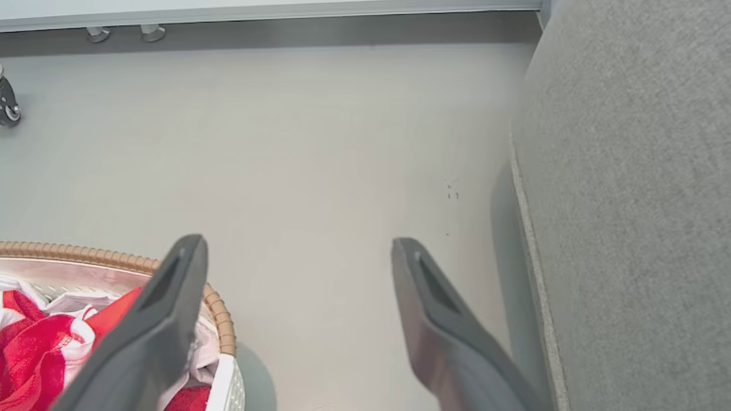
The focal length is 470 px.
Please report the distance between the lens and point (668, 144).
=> 0.221 meters
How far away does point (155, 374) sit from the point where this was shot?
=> 0.073 meters
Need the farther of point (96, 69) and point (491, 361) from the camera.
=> point (96, 69)
